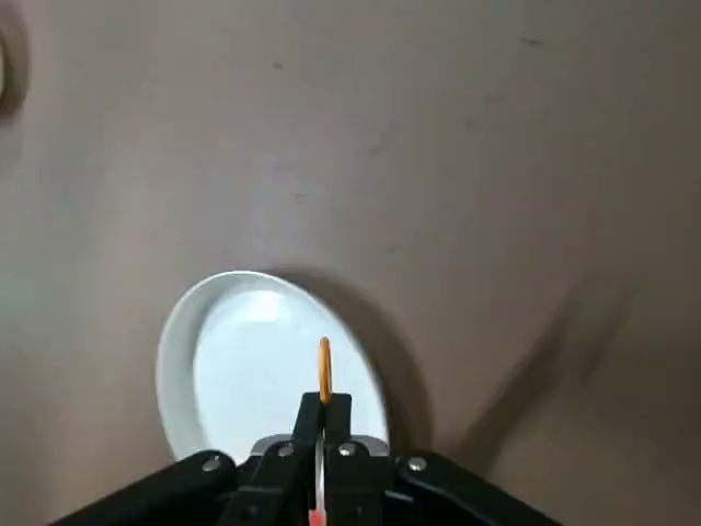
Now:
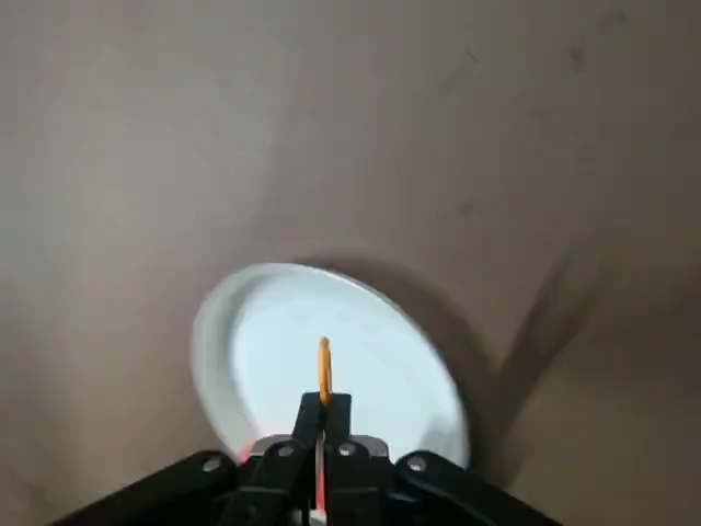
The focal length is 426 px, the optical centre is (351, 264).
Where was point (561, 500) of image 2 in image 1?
out of view
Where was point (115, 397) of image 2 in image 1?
[106, 439]
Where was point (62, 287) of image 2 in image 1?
[76, 331]
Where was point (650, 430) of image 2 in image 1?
[575, 471]
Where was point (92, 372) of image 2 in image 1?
[89, 413]
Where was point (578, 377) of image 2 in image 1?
[508, 416]
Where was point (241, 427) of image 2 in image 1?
hidden
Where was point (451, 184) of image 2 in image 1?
[393, 238]
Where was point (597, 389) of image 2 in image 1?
[525, 428]
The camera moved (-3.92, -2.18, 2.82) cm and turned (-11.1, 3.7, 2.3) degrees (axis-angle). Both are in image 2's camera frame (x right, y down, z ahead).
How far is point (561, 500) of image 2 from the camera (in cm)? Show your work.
Match in image 1: out of view, so can't triangulate
Estimated depth ≈ 21.4 cm
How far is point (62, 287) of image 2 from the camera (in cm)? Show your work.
Match in image 1: (76, 331)
Lens distortion: small
Without the rotation = (76, 331) rotated by (11.1, -3.7, -2.3) degrees = (41, 261)
Disparity in y = 261 - 287 = -26 px
Pixels from centre = 261 - 264 = -3 px
Depth = (focal length × move down - pixels from centre × move ahead) / disparity = (426 × (-2.18) - (-3) × 2.82) / (-26) = (-928.68 - (-8.46)) / (-26) = -920.22 / (-26) = 35.4 cm
